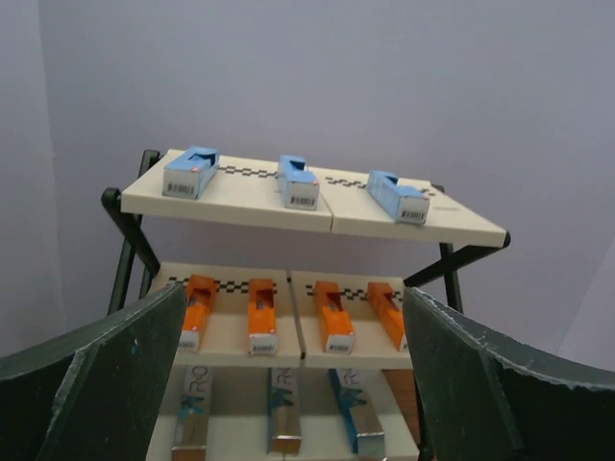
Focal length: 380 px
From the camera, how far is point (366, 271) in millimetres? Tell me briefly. Roughly 819 mm from the viewpoint.
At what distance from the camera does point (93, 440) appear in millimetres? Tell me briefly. It's about 86 mm away.
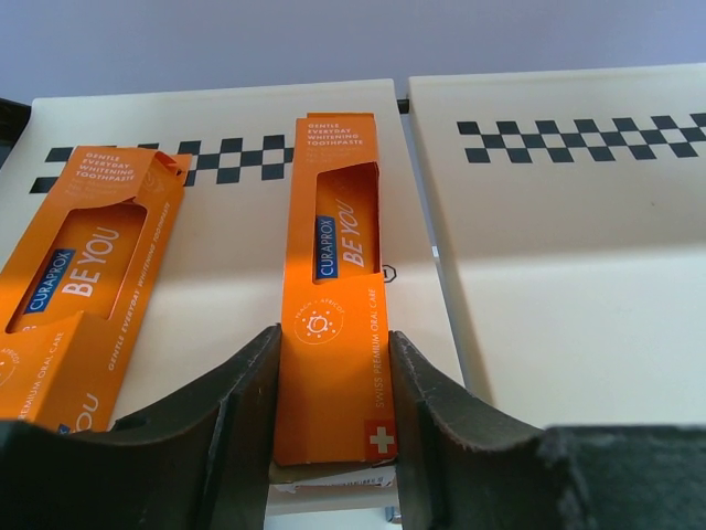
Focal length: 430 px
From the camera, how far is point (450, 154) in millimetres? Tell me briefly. Roughly 241 mm from the viewpoint.
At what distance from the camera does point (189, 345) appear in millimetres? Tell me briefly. It's about 173 mm away.
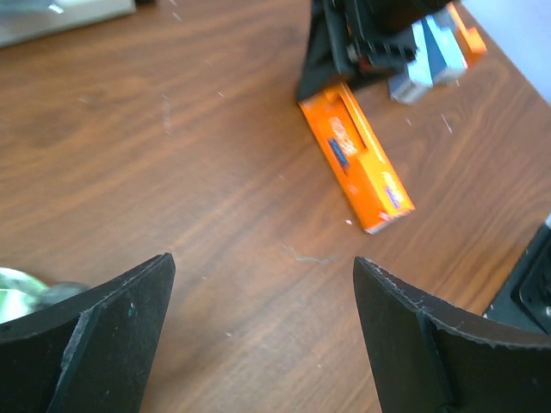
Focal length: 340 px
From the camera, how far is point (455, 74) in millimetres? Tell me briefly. Roughly 427 mm from the viewpoint.
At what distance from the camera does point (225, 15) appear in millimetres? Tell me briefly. It's about 360 mm away.
